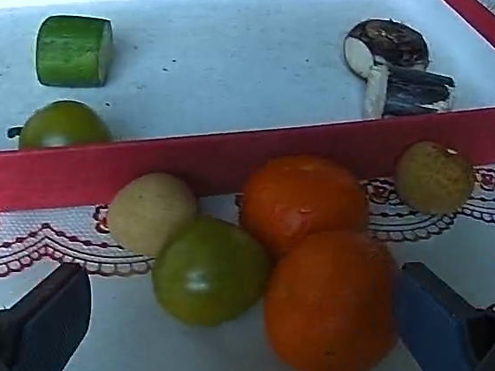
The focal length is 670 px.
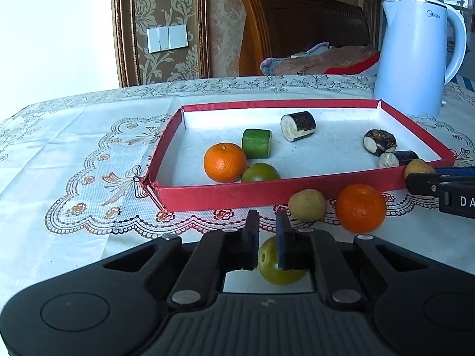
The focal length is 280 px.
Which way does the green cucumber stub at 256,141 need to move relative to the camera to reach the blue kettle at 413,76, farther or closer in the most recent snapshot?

Farther

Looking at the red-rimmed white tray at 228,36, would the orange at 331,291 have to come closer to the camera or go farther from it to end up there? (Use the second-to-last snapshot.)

Farther

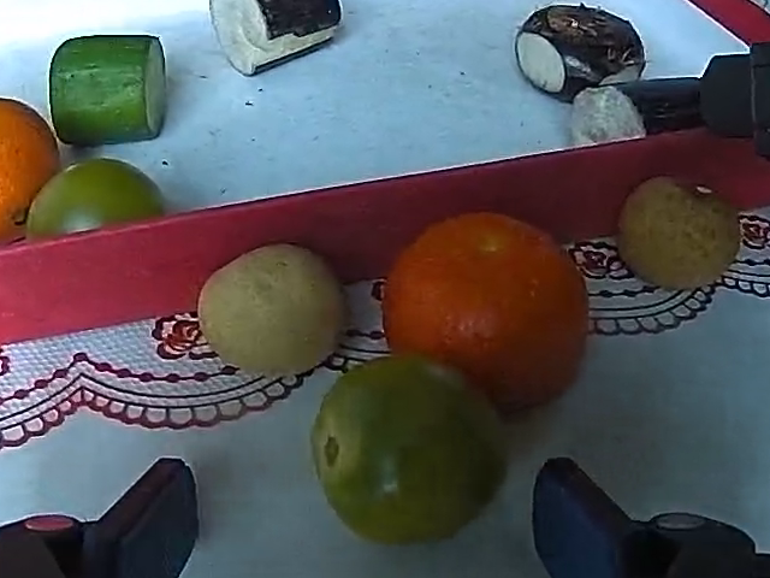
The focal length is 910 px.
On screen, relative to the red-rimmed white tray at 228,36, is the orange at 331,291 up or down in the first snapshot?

Down

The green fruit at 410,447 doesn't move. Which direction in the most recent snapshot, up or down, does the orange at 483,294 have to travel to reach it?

Down

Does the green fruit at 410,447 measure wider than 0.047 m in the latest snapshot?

No

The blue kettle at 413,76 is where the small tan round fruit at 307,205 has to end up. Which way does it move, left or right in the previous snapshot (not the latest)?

Right

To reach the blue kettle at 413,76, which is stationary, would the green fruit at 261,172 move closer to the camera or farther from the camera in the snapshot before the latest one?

Farther

